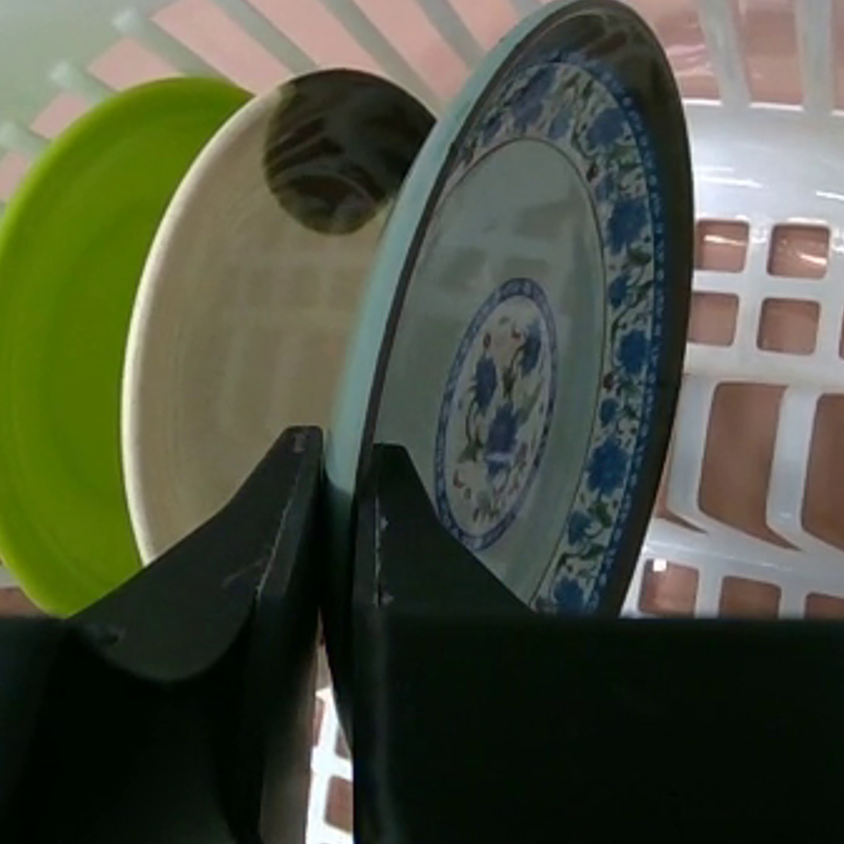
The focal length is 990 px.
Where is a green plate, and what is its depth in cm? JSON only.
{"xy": [61, 274], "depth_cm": 22.2}
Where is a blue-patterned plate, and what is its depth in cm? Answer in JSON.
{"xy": [517, 351], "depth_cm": 19.1}
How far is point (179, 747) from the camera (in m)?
0.049
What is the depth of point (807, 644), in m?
0.034
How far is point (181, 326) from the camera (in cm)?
19.5
